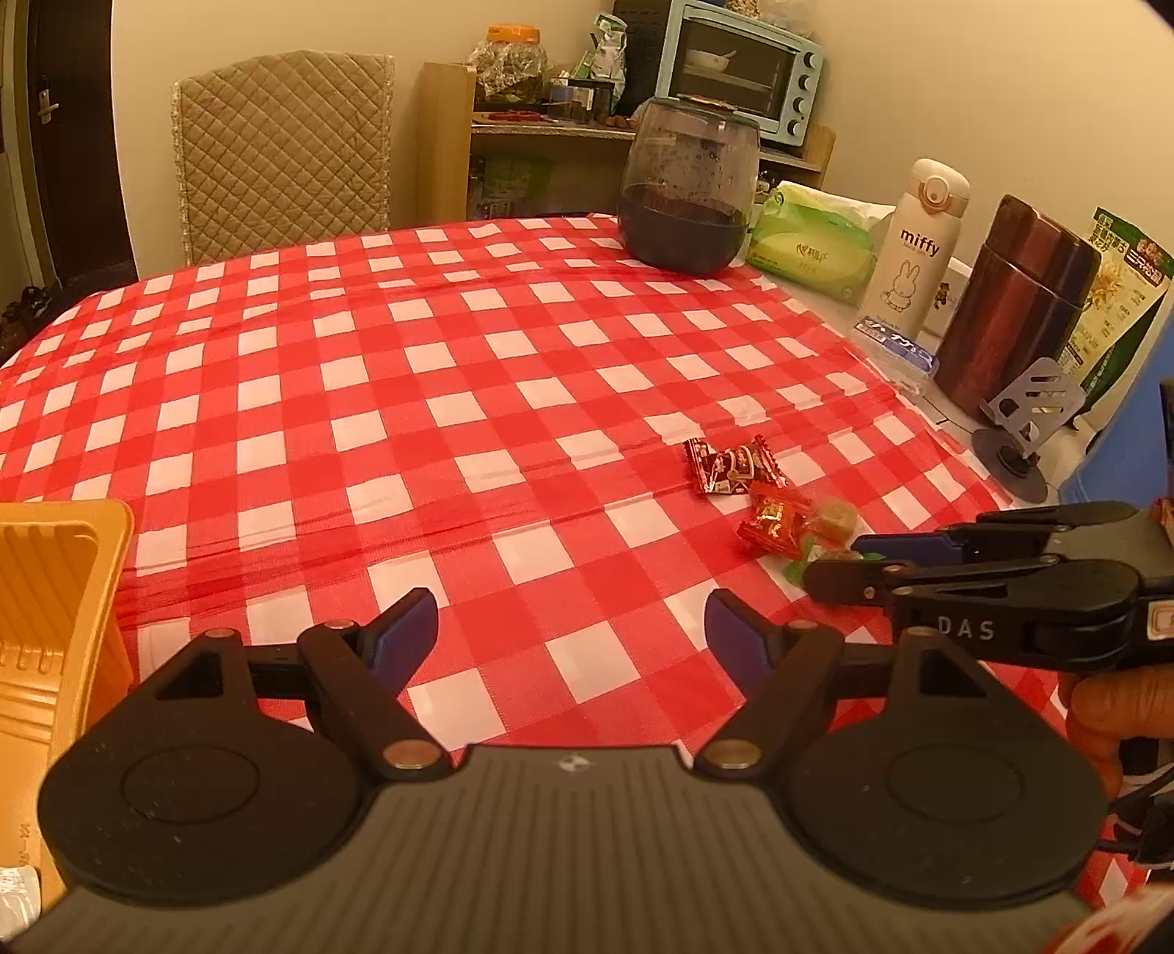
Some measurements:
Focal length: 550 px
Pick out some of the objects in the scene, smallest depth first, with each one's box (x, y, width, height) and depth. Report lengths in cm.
1. red candy: [737, 482, 75, 78], 24.5 cm
2. brown wrapped candy: [684, 435, 102, 60], 27.7 cm
3. white miffy bottle: [859, 159, 110, 181], 40.3 cm
4. clear plastic container: [619, 98, 140, 178], 42.7 cm
5. green snack bag: [746, 183, 148, 120], 50.7 cm
6. beige quilted chair: [172, 50, 222, 215], 78.3 cm
7. clear plastic container: [467, 24, 81, 81], 88.8 cm

